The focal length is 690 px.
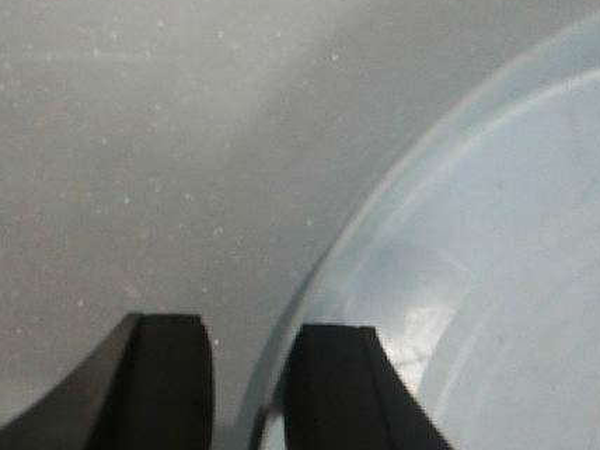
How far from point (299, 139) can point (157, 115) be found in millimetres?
26

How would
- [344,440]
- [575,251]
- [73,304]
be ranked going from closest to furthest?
[344,440] < [73,304] < [575,251]

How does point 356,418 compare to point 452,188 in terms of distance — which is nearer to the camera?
point 356,418

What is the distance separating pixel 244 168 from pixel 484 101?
4.7 cm

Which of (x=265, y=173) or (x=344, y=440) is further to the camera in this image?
(x=265, y=173)

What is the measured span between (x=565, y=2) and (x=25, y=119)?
100mm

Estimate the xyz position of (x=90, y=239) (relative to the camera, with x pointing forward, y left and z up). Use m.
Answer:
(0.118, 0.037, -0.002)

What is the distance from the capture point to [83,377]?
0.297 ft

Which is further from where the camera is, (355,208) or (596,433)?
(596,433)

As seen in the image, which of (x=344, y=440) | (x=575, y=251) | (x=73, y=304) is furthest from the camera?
(x=575, y=251)

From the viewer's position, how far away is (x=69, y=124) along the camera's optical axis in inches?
4.49

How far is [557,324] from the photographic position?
0.469 feet

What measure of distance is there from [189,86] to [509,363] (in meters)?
0.08

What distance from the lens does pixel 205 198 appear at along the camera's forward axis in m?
0.12

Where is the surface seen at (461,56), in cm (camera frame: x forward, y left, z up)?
(12.9, -3.0, 3.1)

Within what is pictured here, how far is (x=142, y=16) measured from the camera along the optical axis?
0.375 ft

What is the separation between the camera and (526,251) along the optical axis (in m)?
0.14

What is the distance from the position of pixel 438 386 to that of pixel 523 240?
0.03 meters

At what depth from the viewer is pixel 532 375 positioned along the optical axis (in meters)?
0.14

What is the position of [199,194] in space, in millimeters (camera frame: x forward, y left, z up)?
(121, 18, 6)

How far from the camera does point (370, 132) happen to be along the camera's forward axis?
0.13 meters

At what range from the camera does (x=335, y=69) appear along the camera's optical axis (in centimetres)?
12.4

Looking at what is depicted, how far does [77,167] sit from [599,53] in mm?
99
